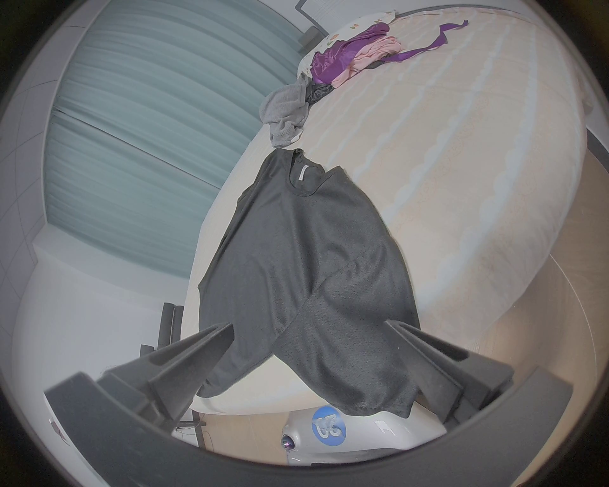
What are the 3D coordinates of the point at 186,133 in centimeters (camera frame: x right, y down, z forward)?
(-106.1, -99.3, 110.4)

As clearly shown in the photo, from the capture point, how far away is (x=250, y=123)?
4.126 ft

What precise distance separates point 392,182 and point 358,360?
0.587 ft

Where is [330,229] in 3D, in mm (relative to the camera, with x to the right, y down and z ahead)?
(32, -17, 199)

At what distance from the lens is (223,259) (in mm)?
468

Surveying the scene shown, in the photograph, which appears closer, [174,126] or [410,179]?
[410,179]

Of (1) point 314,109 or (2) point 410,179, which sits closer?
(2) point 410,179

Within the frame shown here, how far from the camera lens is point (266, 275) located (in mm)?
266

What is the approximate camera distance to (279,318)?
20.2cm

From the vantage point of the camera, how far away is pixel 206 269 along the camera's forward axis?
62.5 cm

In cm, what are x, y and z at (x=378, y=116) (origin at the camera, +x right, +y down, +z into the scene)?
(11.7, -20.0, 20.6)

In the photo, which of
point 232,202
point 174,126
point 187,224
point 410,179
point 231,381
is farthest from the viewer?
point 187,224

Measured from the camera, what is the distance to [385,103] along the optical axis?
202 mm

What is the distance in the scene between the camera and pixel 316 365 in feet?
0.452

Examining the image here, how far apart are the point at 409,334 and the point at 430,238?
8.7cm

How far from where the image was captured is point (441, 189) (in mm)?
118

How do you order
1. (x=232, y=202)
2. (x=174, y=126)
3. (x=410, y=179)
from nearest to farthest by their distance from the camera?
(x=410, y=179), (x=232, y=202), (x=174, y=126)

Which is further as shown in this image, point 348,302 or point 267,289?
point 267,289

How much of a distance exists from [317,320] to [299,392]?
93mm

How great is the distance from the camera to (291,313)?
19.1 centimetres

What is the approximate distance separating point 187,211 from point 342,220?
1.996 metres

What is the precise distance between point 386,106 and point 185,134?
1.691m

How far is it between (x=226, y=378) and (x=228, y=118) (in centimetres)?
173.4
